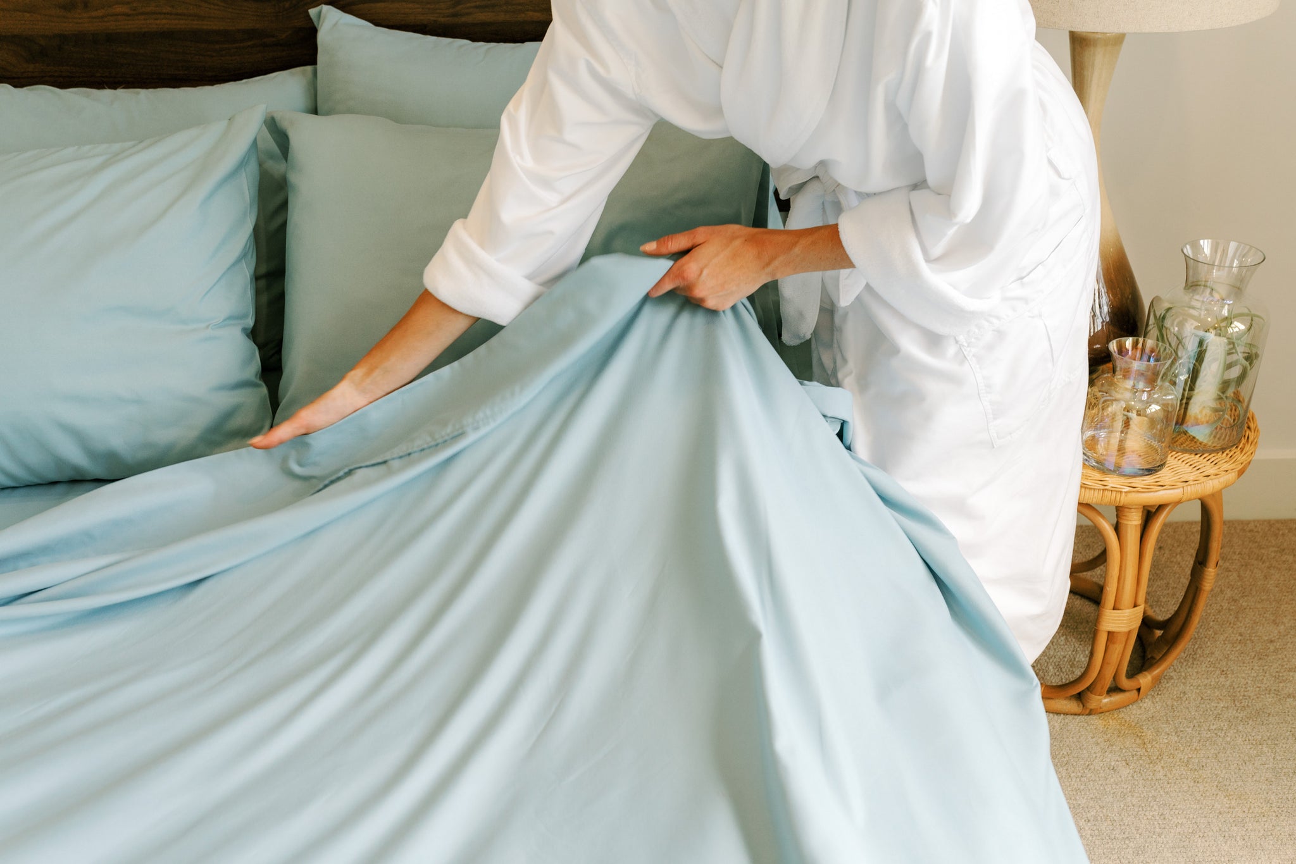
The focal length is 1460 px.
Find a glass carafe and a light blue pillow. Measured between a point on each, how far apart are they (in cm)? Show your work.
Glass carafe: at (1210, 343), depth ≈ 178.6 cm
Light blue pillow: at (411, 217), depth ≈ 174.5 cm
Difference across the image ≈ 98.5 cm
Depth difference = 178.6 - 174.5 = 4.1 cm
Distance = √(difference across the image² + depth difference²) = √(98.5² + 4.1²) = 98.6 cm
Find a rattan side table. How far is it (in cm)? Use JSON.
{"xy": [1137, 565], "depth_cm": 182.8}
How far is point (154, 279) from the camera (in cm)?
167.6
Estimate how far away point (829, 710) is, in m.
1.23
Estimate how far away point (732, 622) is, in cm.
128.5
